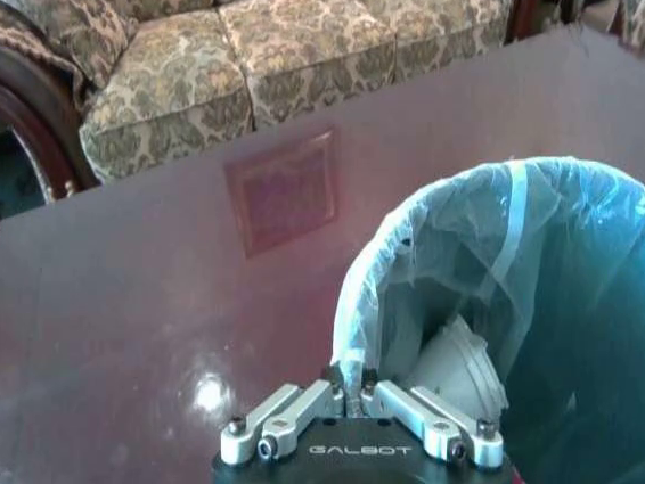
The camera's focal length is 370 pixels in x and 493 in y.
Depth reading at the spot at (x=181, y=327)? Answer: approx. 59.9 cm
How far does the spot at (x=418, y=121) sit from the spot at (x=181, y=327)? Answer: approx. 65.2 cm
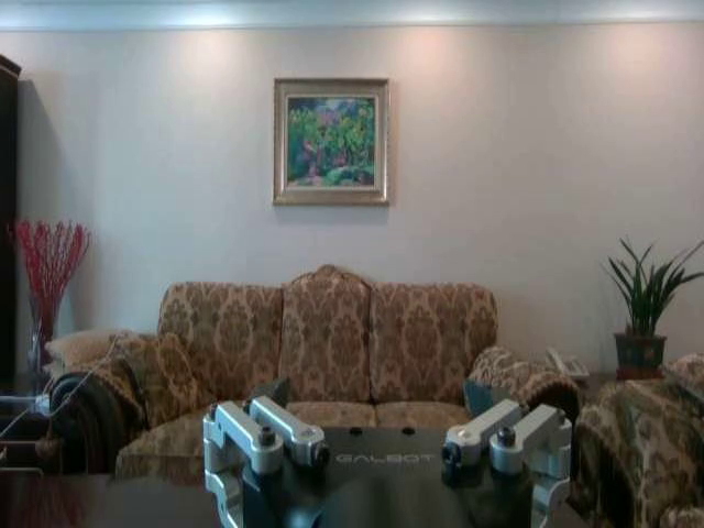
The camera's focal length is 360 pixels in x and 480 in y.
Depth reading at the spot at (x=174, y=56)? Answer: approx. 247.1 cm
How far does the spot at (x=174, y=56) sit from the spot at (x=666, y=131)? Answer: approx. 334.5 cm
